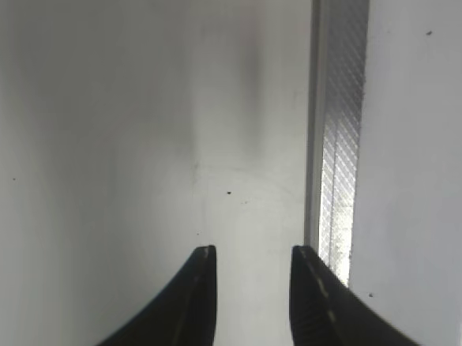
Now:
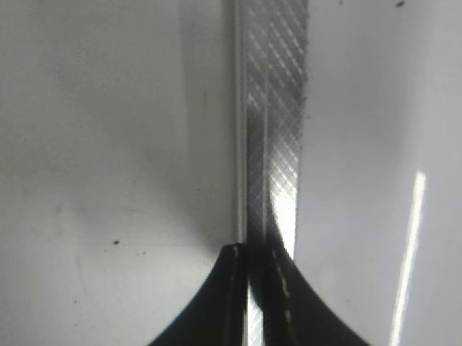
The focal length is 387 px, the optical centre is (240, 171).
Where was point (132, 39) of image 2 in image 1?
[253, 56]
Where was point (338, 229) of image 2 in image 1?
[386, 194]
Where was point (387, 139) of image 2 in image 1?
[423, 127]
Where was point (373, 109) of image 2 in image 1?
[413, 105]
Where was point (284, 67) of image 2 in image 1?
[350, 74]
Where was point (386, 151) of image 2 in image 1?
[423, 136]
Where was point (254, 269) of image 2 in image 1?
moved
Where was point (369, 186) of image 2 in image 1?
[410, 162]
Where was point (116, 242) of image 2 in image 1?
[229, 192]
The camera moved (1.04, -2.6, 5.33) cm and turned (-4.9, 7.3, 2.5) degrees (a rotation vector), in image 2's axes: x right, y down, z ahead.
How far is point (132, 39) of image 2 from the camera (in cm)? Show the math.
Match in image 1: (253, 56)
Lens distortion: small
Corrected for the turn = (253, 56) rotated by (4.9, -7.3, -2.5) degrees = (197, 19)
Shift in x = 197 - 132 = 65 px
Pixels from centre = 197 - 240 = -43 px
Depth = (focal length * move right - pixels from centre * move ahead) / shift = (387 * 1.04 - (-43) * 5.33) / 65 = (402.48 - (-229.19)) / 65 = 631.67 / 65 = 9.7 cm
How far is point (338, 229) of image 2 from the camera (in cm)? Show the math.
Match in image 1: (386, 194)
Lens distortion: small
Corrected for the turn = (386, 194) rotated by (4.9, -7.3, -2.5) degrees = (332, 156)
Shift in y = 156 - 229 = -73 px
Pixels from centre = 156 - 171 = -15 px
Depth = (focal length * move down - pixels from centre * move ahead) / shift = (387 * (-2.6) - (-15) * 5.33) / (-73) = (-1006.2 - (-79.95)) / (-73) = -926.25 / (-73) = 12.7 cm
